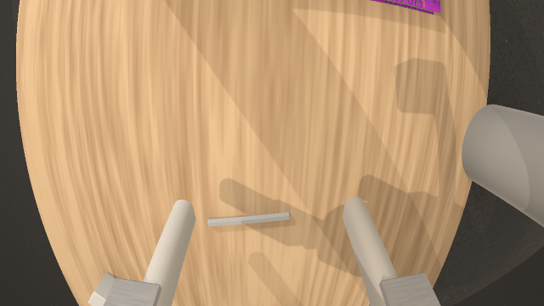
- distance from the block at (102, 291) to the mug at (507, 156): 14 inches
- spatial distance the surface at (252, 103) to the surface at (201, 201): 3 inches
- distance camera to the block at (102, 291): 8 inches
